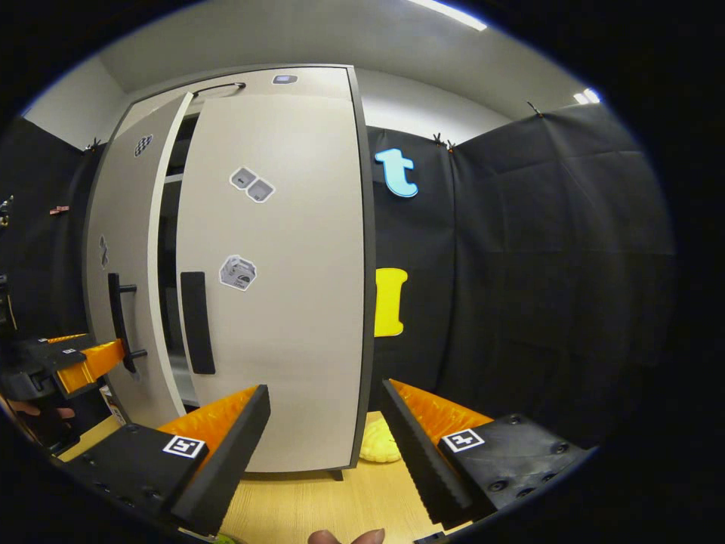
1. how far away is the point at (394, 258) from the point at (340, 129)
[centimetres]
~75.0cm
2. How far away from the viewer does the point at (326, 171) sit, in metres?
~0.301m
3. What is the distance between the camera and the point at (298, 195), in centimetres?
~28.7cm
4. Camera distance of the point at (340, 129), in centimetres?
~30.8cm
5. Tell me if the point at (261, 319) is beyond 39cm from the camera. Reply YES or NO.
NO
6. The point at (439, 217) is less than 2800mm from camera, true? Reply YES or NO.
YES
